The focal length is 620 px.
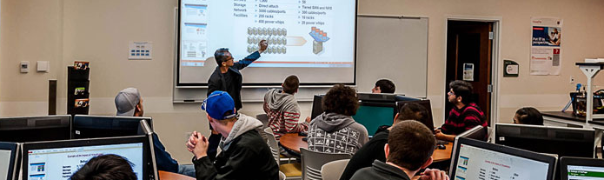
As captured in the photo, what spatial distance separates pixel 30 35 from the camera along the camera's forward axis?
656cm

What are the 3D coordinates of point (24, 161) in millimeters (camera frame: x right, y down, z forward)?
(-1019, 266, 2424)

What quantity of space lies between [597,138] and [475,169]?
398cm

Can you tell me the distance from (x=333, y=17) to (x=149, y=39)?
82.1 inches

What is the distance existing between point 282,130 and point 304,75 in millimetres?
1801

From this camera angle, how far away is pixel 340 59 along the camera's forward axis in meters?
7.47

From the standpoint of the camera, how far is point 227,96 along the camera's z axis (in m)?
3.15

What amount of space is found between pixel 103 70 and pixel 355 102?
368 centimetres

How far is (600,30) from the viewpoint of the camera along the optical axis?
27.7 ft

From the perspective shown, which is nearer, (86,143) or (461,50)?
(86,143)

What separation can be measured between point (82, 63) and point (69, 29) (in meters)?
0.53

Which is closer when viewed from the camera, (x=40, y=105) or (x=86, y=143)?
(x=86, y=143)

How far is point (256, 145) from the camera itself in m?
2.88

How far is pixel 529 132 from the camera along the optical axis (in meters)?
2.82

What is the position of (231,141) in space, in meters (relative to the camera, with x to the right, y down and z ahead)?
(-0.32, 0.24, 2.94)

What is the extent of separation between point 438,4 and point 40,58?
4.63 m

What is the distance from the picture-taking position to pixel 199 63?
7.05 m

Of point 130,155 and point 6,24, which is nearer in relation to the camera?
point 130,155

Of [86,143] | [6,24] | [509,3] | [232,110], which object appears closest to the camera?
[86,143]

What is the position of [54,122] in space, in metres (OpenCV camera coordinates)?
(-1.21, 0.16, 3.22)

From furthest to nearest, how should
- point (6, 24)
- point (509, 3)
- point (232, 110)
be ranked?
point (509, 3), point (6, 24), point (232, 110)

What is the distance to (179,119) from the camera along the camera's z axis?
720cm

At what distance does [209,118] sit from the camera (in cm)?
319
